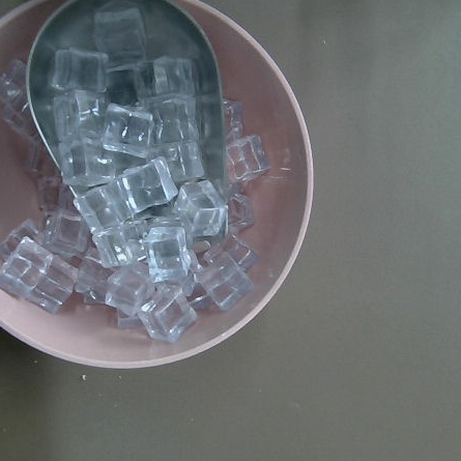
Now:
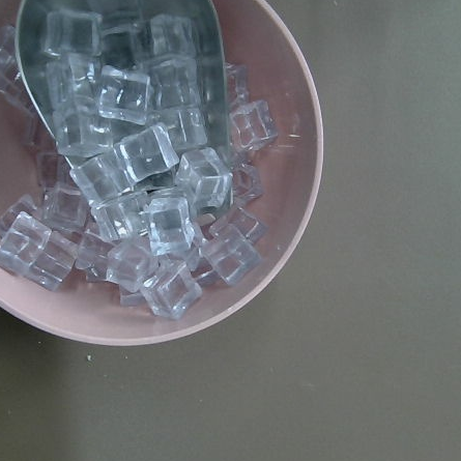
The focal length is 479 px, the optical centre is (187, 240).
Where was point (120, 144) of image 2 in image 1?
[123, 177]
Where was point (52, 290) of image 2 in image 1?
[52, 313]
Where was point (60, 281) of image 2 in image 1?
[60, 304]
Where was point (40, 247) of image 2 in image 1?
[43, 271]
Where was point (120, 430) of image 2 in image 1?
[113, 449]
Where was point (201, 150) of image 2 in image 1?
[198, 183]
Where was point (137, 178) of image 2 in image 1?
[138, 209]
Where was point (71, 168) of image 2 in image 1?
[75, 197]
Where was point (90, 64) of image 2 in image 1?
[95, 100]
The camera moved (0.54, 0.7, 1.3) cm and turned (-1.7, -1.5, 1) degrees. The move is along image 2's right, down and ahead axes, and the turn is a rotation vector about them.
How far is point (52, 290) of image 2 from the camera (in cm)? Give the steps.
Same point in image 1: (52, 313)
Lens distortion: small
Corrected for the turn = (52, 313) rotated by (1.7, 1.5, -1) degrees = (67, 300)
Shift in x = 67 − 52 = 15 px
Pixels from centre = 67 − 187 = -120 px
Depth = (focal length × move right − pixels from centre × move ahead) ÷ shift = (479 × 0.54 − (-120) × 1.3) ÷ 15 = (258.66 − (-156)) ÷ 15 = 414.66 ÷ 15 = 27.6 cm
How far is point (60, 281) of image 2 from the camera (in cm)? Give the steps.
Same point in image 1: (60, 304)
Lens distortion: small
Corrected for the turn = (60, 304) rotated by (1.7, 1.5, -1) degrees = (75, 291)
Shift in x = 75 − 60 = 15 px
Pixels from centre = 75 − 187 = -112 px
Depth = (focal length × move right − pixels from centre × move ahead) ÷ shift = (479 × 0.54 − (-112) × 1.3) ÷ 15 = (258.66 − (-145.6)) ÷ 15 = 404.26 ÷ 15 = 27.0 cm
